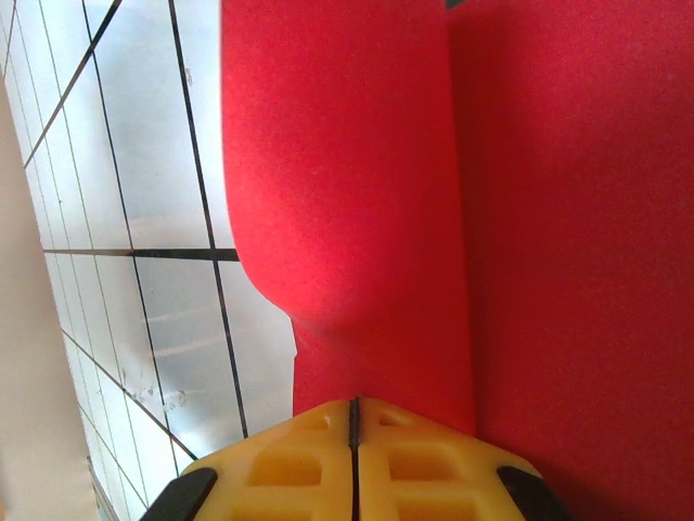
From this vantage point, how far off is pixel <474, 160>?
Approx. 6.5 centimetres
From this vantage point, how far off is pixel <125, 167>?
Approx. 20.0 centimetres
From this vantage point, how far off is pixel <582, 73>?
Approx. 5.2 centimetres
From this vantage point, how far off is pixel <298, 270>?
Approx. 8.8 centimetres
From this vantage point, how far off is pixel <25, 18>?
Approx. 31.9 centimetres
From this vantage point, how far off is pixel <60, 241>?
Approx. 40.6 centimetres
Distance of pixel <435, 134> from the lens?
Approx. 6.7 centimetres
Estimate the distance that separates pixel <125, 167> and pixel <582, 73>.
Approx. 20.1 centimetres
